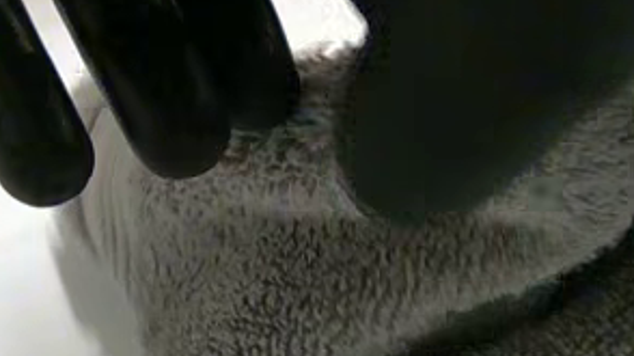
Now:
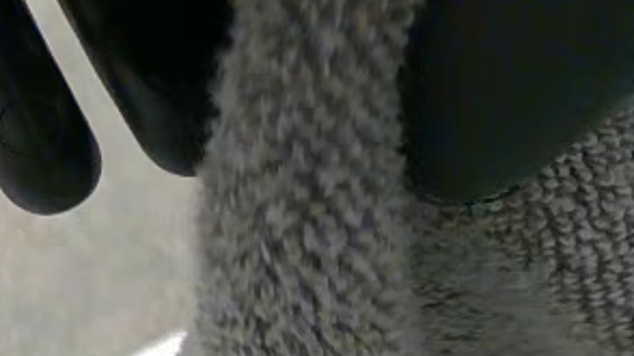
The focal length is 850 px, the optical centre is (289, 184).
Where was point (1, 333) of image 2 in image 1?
out of view
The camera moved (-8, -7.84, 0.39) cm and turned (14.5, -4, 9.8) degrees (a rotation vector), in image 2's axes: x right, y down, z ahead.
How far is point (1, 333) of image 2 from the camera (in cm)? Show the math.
Same point in image 1: out of view, so can't triangulate
Depth by eye ≈ 67.0 cm
